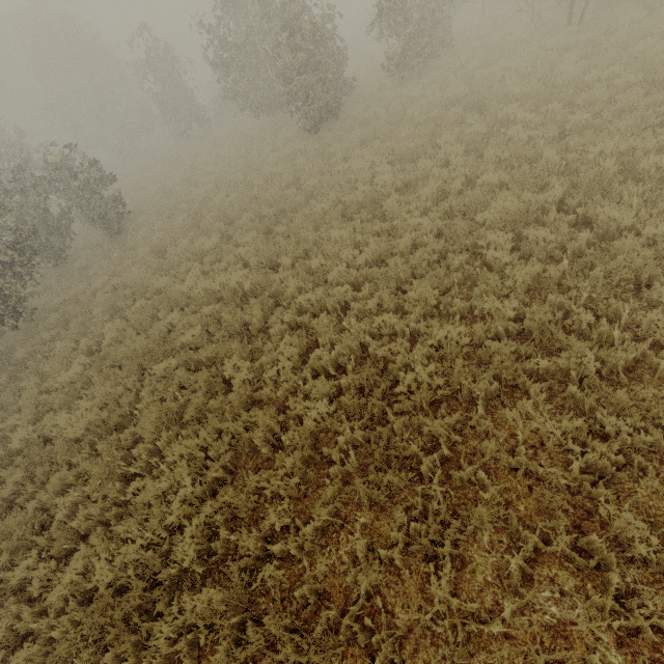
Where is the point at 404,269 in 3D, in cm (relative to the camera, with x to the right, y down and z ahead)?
(141, -123, 650)

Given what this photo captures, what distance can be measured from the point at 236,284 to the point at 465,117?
31.2 ft

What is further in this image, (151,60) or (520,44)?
(151,60)

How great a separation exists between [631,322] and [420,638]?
4678 millimetres

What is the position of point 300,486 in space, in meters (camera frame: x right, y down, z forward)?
(-0.45, 2.21, 4.76)

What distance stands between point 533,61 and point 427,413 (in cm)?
1429

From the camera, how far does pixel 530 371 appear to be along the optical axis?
15.2 feet

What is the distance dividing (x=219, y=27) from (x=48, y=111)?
88.3 ft

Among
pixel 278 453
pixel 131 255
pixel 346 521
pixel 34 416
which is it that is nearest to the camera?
pixel 346 521

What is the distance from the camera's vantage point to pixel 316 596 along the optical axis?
12.5 feet

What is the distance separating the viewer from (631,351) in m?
4.10

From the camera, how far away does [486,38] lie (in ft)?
54.3

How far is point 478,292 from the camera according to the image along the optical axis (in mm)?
5707

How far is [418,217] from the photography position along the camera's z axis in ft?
25.4

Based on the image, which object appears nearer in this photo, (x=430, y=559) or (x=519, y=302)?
(x=430, y=559)

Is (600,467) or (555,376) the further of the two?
(555,376)

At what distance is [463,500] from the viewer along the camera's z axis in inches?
155

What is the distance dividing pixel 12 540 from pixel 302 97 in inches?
667

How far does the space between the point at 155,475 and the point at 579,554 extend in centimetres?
612

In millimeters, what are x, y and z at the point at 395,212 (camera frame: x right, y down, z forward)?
(1593, -2992, 8289)

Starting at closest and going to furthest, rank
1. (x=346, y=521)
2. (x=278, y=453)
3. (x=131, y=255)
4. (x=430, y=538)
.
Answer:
(x=430, y=538) → (x=346, y=521) → (x=278, y=453) → (x=131, y=255)

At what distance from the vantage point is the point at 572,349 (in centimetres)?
430
